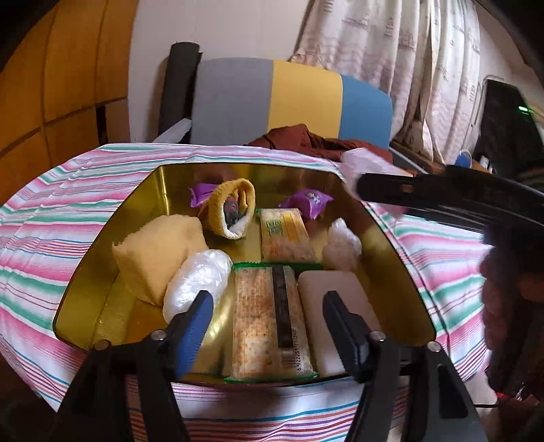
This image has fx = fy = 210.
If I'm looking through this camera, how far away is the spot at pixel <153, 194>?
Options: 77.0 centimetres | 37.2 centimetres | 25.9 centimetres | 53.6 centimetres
25.9 centimetres

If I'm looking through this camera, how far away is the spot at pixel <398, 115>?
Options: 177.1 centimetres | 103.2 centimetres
103.2 centimetres

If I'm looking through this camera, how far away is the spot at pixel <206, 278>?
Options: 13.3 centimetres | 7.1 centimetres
13.3 centimetres

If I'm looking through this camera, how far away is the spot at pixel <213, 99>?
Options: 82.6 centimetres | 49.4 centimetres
82.6 centimetres

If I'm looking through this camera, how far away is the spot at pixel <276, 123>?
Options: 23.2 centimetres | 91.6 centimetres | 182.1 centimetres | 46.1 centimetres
91.6 centimetres

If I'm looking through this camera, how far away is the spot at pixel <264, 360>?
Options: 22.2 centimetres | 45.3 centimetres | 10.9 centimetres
10.9 centimetres

